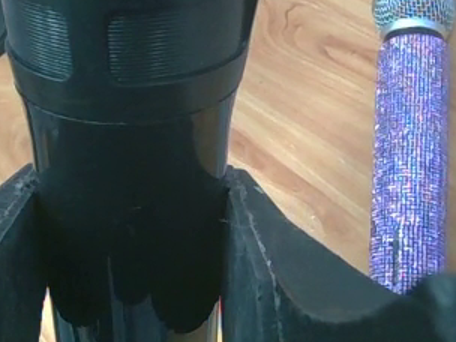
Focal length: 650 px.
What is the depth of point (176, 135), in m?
0.108
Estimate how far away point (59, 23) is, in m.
0.097
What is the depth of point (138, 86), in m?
0.101
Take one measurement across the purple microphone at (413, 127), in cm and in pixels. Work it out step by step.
Physical span: about 3.8 cm
Endpoints: (376, 126), (448, 128)
Apparent span = sqrt((448 - 376)^2 + (128 - 126)^2) = 72 px
